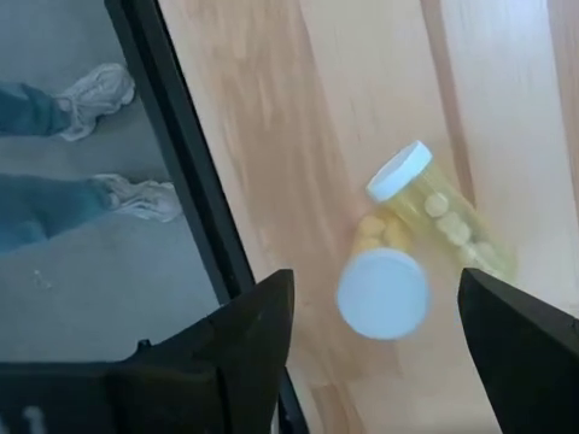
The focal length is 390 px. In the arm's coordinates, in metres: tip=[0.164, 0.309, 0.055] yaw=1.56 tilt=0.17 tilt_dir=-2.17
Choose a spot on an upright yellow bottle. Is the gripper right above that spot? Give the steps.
Upright yellow bottle: pixel (382, 293)
Spot straight below the gripper: (379, 284)
Gap right in the image: about 0.001 m
Gap up in the image: about -0.002 m
Image right, in the arm's axes = (cos(yaw), sin(yaw)) = (cos(1.56), sin(1.56)) = (0.011, 1.000)
Image up, in the arm's axes = (-sin(yaw), cos(yaw)) = (-1.000, 0.011)
Move = gap right * image right + gap up * image up = 0.001 * (0.011, 1.000) + (-0.002) * (-1.000, 0.011) = (0.002, 0.001) m
Goal = tip + move = (0.164, 0.309) + (0.002, 0.001) = (0.166, 0.310) m
Distance to move = sqrt(0.002^2 + 0.001^2) = 0.002 m
Lined up (within 0.02 m)? 0.002 < 0.02, so yes
